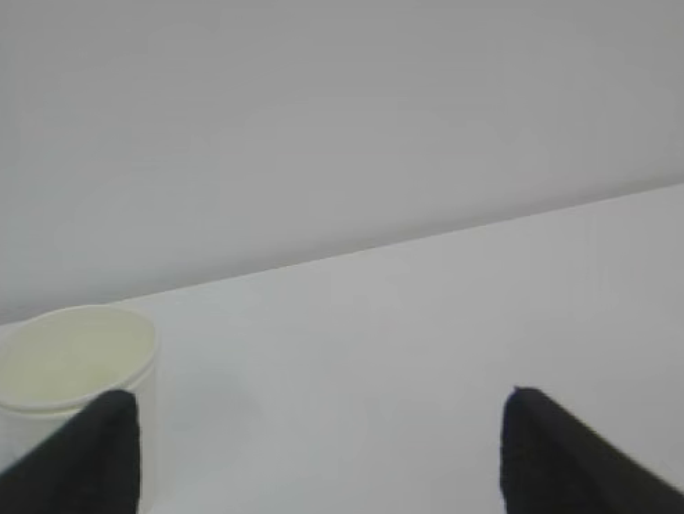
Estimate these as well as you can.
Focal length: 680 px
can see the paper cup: Yes.
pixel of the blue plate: Blue plate not visible.
